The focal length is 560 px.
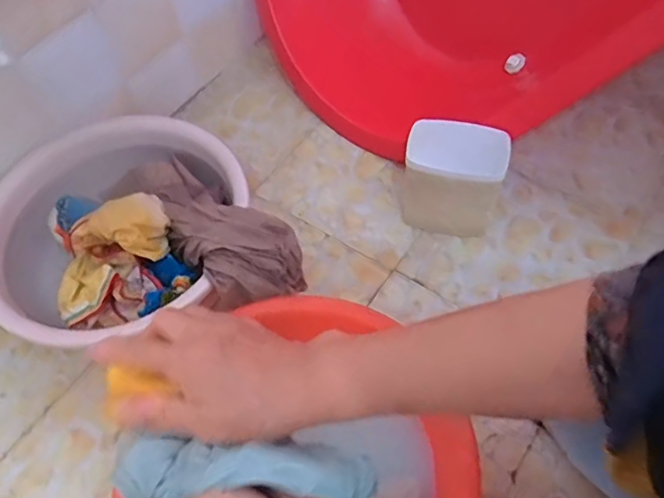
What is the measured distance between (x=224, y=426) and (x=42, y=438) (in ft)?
1.955

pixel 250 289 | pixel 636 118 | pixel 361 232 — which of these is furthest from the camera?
pixel 636 118

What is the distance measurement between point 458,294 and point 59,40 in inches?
28.66

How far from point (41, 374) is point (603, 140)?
1049 millimetres

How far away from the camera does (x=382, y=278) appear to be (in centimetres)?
90.0

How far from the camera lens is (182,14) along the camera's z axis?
97.4cm

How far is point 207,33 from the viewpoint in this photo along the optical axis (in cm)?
103.7

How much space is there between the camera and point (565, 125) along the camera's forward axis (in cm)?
110.1

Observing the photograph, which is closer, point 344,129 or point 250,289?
point 250,289

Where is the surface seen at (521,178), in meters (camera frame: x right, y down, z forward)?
(0.334, -0.125, 0.989)

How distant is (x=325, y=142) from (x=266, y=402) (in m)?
0.757

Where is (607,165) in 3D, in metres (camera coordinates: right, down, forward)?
(0.489, -0.149, 0.996)

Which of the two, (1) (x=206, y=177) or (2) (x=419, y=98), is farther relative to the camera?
(2) (x=419, y=98)

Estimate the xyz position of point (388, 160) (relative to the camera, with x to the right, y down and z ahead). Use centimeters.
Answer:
(10.3, -16.1, 101.6)

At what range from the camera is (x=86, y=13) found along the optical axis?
866 mm

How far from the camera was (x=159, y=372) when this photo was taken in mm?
361

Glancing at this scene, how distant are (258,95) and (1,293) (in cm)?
59.2

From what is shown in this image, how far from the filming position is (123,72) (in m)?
0.963

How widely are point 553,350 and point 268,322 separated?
444 millimetres

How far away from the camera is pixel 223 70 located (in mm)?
1122

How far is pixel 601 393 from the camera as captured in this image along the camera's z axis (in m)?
0.301

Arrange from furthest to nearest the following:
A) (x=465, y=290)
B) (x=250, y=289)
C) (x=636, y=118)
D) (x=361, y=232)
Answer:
(x=636, y=118) → (x=361, y=232) → (x=465, y=290) → (x=250, y=289)

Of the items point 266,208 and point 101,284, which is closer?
point 101,284
